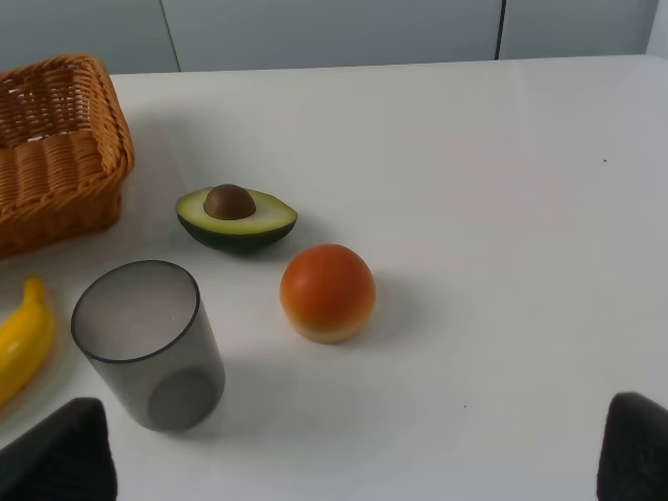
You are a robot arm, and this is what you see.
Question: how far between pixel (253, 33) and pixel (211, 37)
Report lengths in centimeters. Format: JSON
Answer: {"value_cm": 5.2}

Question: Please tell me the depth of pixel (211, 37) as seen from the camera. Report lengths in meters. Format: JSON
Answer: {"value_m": 0.771}

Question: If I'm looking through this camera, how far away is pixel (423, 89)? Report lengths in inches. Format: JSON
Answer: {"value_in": 25.1}

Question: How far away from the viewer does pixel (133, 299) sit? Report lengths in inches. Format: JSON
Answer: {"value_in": 15.2}

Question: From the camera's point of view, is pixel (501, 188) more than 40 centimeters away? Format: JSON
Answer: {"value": true}

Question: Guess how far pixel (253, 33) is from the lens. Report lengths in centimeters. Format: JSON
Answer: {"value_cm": 76.3}

